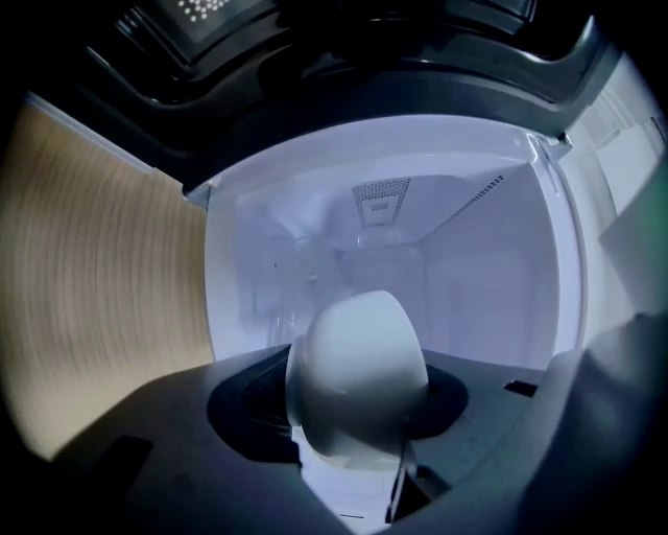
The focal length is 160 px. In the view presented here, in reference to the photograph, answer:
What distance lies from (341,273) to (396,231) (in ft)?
0.44

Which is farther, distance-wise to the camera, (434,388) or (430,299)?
(430,299)

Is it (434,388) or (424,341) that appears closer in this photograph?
(434,388)

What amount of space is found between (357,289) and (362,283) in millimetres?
17

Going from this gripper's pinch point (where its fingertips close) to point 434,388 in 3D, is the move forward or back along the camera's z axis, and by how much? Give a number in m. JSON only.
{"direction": "back", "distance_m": 0.050}

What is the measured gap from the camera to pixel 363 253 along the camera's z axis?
1.054 feet

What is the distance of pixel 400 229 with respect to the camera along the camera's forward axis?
0.25 metres

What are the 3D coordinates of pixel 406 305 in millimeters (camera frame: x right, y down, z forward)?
(143, 82, 303)

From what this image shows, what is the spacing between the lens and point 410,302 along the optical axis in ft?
0.99

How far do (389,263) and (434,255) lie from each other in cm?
9.2

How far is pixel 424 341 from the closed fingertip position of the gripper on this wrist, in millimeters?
266

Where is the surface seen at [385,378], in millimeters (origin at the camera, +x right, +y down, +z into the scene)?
(23, 54, 64)

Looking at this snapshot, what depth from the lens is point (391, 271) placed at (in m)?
0.31

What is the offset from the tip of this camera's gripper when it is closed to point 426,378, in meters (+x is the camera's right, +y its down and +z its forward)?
(0.036, 0.002, -0.049)

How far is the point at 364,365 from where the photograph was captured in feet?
0.23

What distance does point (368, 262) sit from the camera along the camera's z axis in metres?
0.32

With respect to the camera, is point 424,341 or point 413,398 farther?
point 424,341

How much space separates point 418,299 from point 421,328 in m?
0.06

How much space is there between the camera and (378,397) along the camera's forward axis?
0.06m

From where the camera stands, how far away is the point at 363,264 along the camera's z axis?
1.059ft

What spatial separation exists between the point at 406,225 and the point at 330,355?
0.736 feet

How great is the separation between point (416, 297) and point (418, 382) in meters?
0.27

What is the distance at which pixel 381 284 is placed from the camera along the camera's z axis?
12.46 inches

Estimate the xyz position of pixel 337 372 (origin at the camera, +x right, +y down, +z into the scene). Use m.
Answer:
(0.000, 0.052, 0.068)
